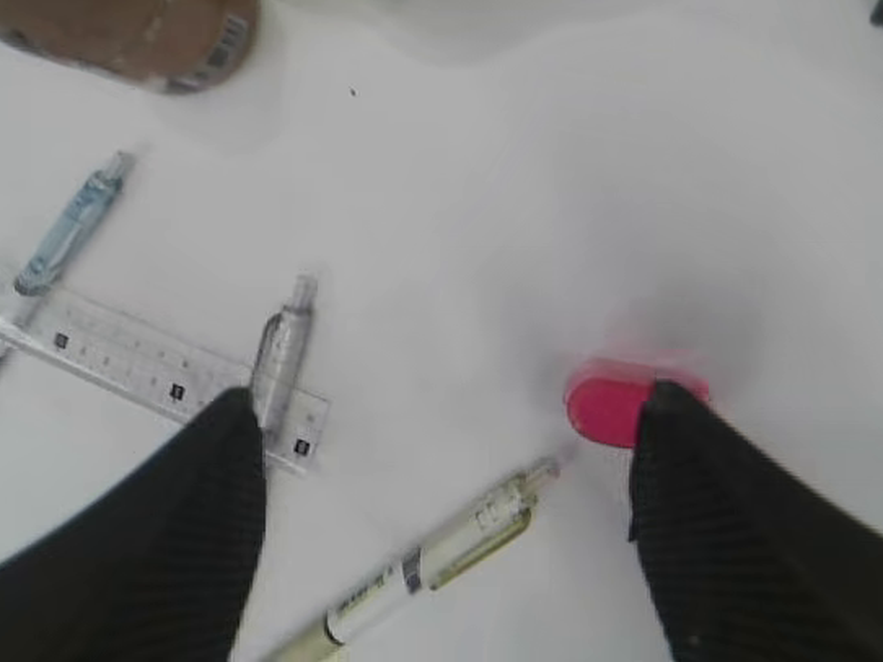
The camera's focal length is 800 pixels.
How far must the jaws travel forward to reach the level of the pink pencil sharpener at (610,406) in centimetres? Just the number.
8.4
how much left or right till im lined up with the pink pencil sharpener at (610,406)
Use centimetres. Just the number. Positive means right.
4.8
